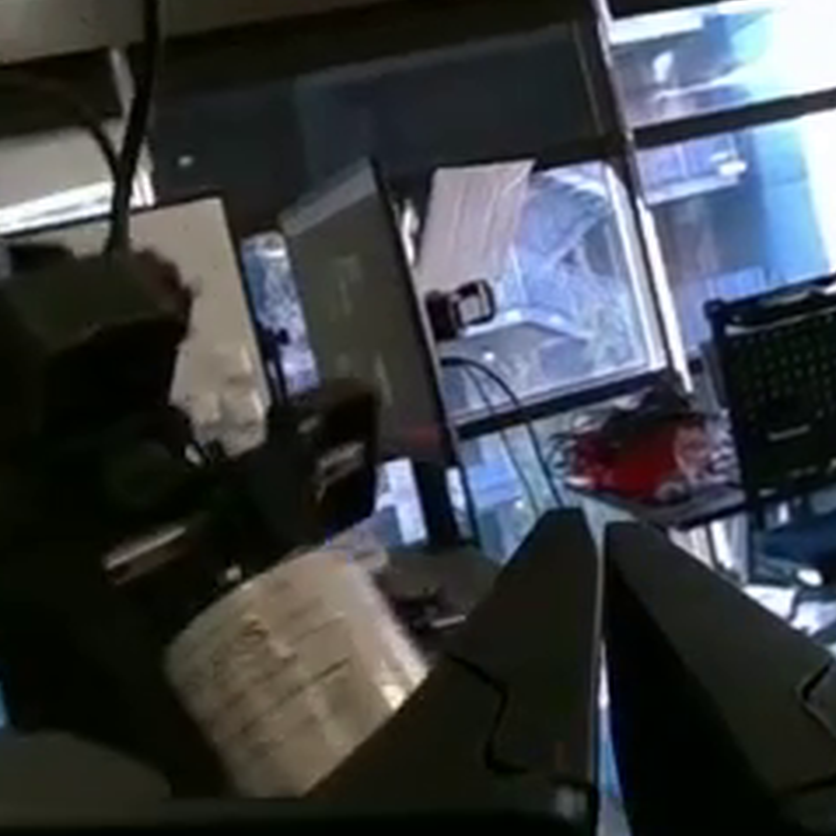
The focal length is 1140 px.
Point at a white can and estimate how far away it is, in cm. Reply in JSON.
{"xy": [295, 662], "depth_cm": 28.8}
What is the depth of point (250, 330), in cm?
325.9
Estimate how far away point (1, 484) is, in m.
0.340
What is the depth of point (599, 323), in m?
3.795
